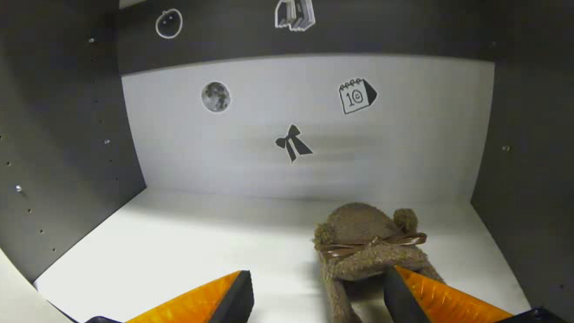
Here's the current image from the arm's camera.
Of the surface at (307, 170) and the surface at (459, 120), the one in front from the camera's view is the surface at (459, 120).
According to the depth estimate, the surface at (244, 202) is 36.5 centimetres from the camera.
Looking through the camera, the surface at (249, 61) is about 29.7 centimetres away.
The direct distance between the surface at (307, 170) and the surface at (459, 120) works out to 19.6 centimetres.
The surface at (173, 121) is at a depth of 35.2 centimetres.
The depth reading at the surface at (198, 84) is 32.2 centimetres.
